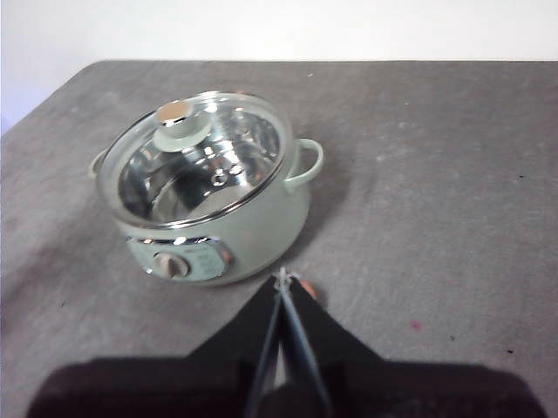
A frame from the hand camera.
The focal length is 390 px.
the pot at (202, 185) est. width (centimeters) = 22.9
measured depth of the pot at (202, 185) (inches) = 22.1
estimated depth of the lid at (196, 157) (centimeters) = 54.1
